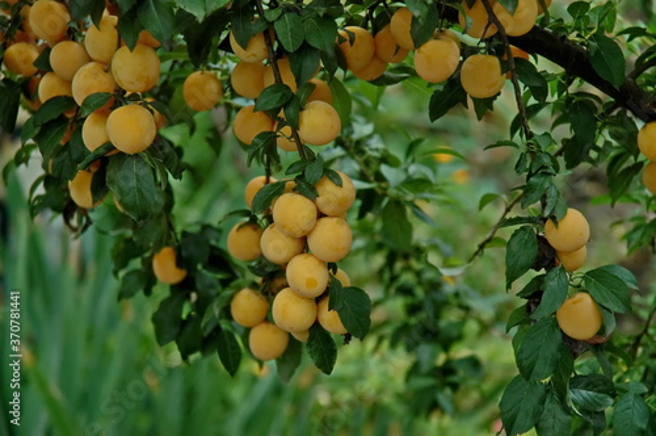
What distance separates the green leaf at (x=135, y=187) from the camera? 80.8 cm.
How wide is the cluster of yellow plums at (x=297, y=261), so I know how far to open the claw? Around 8.1 cm, I'd say.
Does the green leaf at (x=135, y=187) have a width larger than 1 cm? yes
